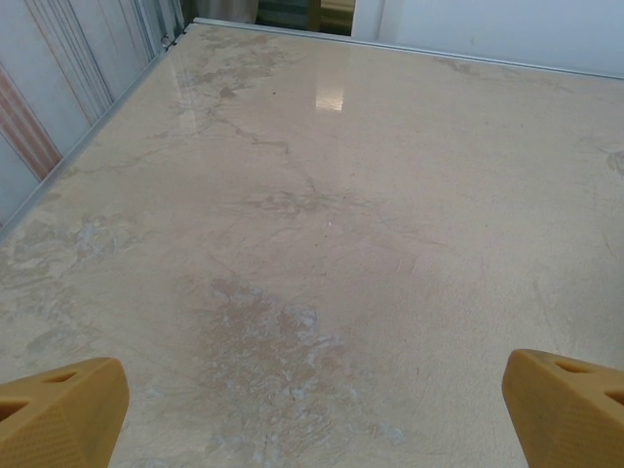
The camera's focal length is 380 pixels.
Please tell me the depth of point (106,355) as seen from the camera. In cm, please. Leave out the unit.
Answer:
21.8
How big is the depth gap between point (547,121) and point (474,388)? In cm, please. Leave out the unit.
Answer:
15.5
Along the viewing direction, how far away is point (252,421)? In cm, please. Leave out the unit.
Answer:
20.0
